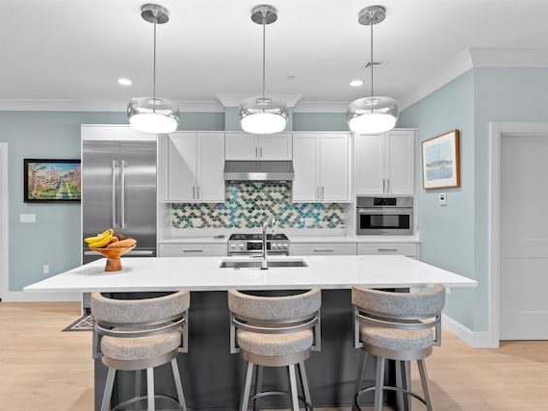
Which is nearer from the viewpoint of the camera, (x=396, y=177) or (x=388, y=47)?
(x=388, y=47)

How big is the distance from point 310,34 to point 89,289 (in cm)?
241

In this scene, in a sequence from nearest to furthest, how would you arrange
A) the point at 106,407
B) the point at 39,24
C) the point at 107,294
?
1. the point at 106,407
2. the point at 107,294
3. the point at 39,24

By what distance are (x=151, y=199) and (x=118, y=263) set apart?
1.95 meters

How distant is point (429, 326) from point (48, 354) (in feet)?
10.1

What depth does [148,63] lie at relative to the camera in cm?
327

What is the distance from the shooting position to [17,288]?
449 centimetres

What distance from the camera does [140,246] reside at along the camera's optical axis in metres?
4.01

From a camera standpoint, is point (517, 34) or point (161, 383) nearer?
point (161, 383)

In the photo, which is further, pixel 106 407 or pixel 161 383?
pixel 161 383

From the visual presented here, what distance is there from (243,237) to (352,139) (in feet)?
6.16

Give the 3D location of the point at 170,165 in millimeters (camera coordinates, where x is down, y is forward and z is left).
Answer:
(-514, 4302, 1312)

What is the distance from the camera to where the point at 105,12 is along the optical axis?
2.38 m

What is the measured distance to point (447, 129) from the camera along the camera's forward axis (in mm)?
3625

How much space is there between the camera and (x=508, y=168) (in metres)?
3.28

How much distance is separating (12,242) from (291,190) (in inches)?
150

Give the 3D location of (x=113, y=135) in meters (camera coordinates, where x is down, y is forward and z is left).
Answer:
(-0.84, 4.01, 1.92)

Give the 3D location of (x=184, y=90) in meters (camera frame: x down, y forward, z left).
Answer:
(-1.39, 4.11, 1.09)

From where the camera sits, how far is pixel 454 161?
342cm

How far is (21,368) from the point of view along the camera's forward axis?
2.68m

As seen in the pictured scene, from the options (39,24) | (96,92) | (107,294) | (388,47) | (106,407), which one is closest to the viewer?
(106,407)

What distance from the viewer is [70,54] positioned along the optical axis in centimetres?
306

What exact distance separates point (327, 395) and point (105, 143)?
3.53 meters
